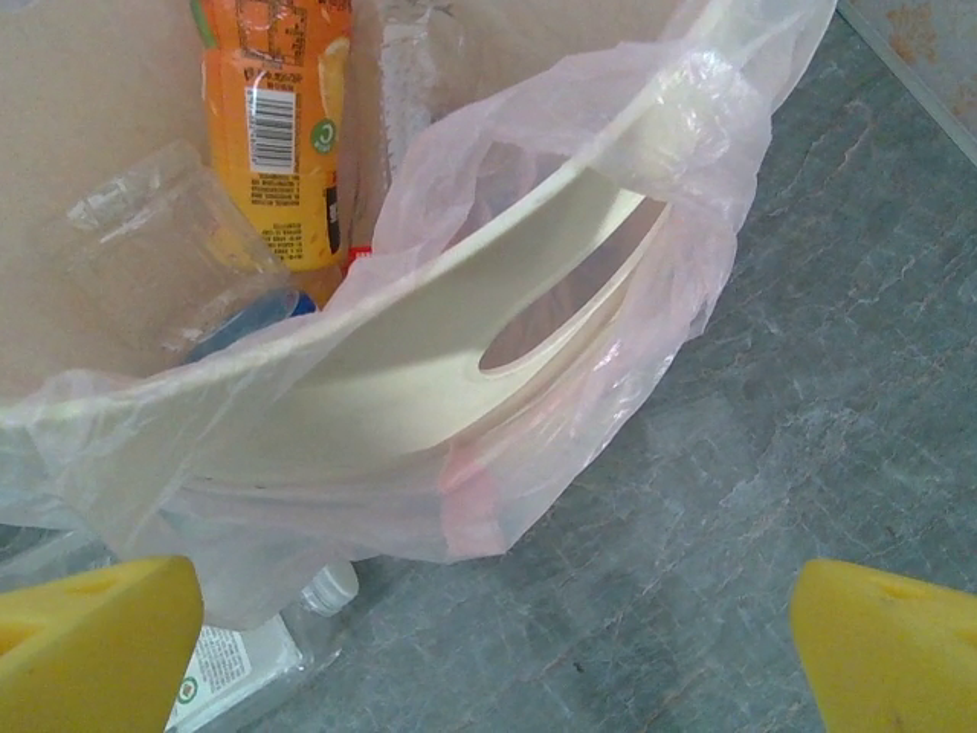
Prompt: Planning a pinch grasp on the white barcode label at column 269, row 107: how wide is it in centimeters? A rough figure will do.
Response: Somewhere near 2 cm.

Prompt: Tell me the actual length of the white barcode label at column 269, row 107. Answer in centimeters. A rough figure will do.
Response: 3 cm, roughly.

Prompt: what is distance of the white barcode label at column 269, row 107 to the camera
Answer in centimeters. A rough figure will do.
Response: Close to 24 cm.

